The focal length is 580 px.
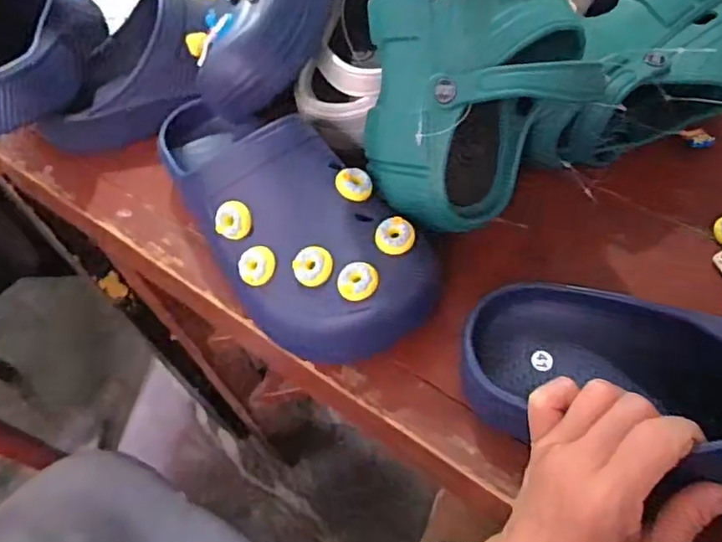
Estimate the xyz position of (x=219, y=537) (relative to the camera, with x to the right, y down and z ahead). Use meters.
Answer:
(-0.153, 0.300, 0.723)

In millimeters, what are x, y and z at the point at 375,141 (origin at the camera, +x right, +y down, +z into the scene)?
(12, -87, 390)

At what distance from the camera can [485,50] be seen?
0.325m

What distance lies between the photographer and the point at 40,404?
137.3cm

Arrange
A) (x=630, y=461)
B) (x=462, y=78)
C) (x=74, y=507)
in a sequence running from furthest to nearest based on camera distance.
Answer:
(x=74, y=507), (x=462, y=78), (x=630, y=461)

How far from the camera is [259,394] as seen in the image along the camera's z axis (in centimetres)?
96.8

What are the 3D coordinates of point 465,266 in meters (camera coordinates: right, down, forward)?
(0.077, -0.003, 0.413)

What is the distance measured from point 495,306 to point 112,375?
1.233m

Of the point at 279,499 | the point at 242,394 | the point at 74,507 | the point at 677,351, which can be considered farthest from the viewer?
the point at 279,499

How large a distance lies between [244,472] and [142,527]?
1.636 ft

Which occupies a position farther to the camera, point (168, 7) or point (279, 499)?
point (279, 499)

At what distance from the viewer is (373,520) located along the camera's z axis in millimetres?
1123

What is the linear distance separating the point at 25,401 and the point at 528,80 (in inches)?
52.94

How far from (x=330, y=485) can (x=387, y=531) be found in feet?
0.452

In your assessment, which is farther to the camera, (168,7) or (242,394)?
(242,394)

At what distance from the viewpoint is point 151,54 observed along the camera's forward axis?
0.498 metres

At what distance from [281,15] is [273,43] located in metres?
0.026

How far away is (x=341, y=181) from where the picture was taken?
1.254ft

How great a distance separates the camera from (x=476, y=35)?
1.072ft

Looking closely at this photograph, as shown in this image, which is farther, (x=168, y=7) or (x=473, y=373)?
(x=168, y=7)

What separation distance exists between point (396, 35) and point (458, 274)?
168mm

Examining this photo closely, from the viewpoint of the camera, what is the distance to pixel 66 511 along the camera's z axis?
76.6 centimetres

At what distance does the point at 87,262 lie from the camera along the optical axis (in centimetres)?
76.8
